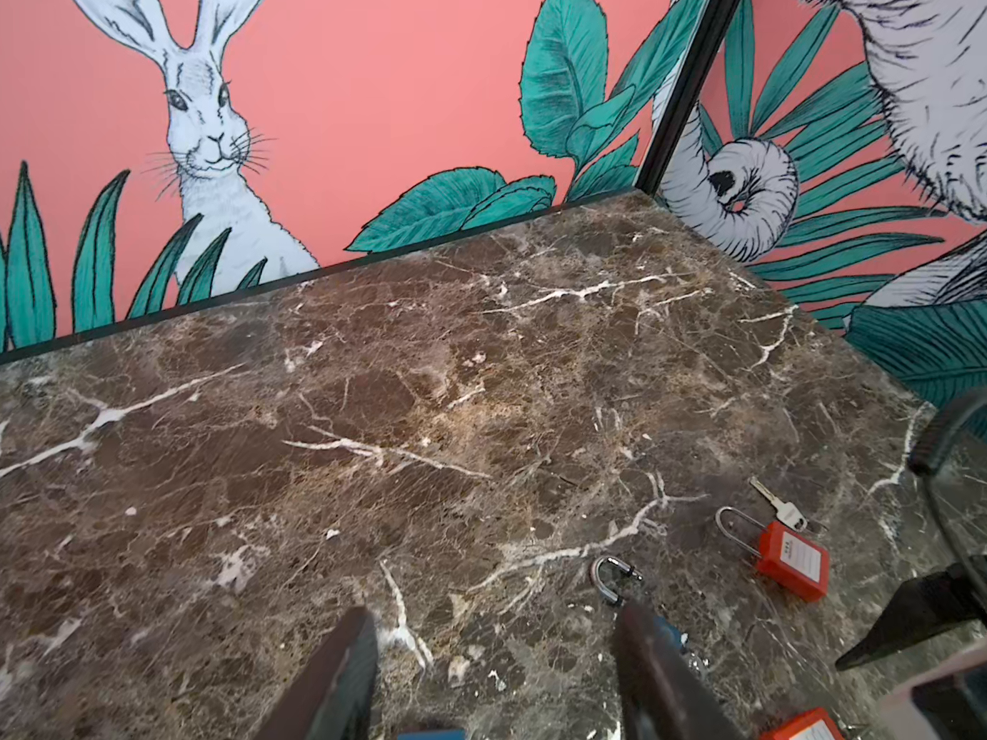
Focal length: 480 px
> If the gripper swept sideways toward the key near column 788, row 513, which of its sides, right or left, would the gripper reach first, as seen from the camera?
1: left
2: right
1: left
> If someone said the camera shows the key near column 788, row 513 on the gripper's right, would you agree or disagree?
1: disagree
2: agree
2: agree
